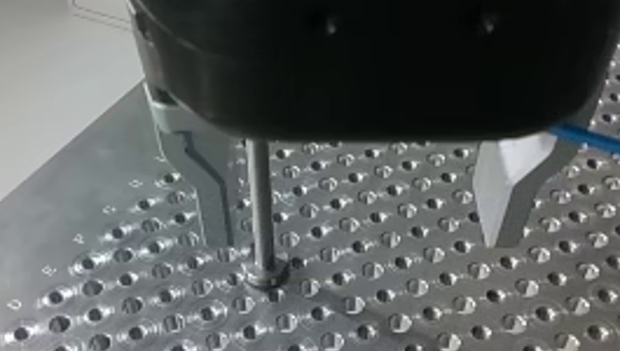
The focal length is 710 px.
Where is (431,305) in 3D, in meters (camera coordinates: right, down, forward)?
(0.049, 0.053, 0.288)

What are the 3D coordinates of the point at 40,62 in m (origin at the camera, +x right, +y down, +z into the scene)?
(-0.618, -0.260, 1.638)

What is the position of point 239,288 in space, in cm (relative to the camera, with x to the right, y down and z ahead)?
(-2.9, 4.7, 29.5)

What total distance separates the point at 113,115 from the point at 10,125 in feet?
3.98

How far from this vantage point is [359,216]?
1.068 ft

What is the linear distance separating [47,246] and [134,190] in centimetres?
4.8

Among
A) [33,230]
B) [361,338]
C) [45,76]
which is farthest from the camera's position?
[45,76]

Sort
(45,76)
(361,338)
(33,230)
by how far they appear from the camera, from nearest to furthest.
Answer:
(361,338)
(33,230)
(45,76)

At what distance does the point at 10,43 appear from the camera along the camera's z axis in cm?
169.5

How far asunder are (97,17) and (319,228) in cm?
157.5

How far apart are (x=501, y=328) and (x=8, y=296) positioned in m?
0.20

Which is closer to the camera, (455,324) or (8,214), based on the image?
(455,324)

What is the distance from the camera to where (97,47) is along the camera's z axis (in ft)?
5.49

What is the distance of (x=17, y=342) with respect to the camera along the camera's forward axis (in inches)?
10.85

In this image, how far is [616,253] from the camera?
309 millimetres

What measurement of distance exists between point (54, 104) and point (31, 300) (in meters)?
1.32

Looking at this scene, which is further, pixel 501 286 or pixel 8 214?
pixel 8 214

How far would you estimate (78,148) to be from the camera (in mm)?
363

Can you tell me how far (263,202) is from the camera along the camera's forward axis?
269mm

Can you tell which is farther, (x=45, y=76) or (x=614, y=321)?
(x=45, y=76)

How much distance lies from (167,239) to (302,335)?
0.08m

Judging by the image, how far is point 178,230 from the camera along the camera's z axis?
1.049ft

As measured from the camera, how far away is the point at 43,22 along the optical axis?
5.780 ft
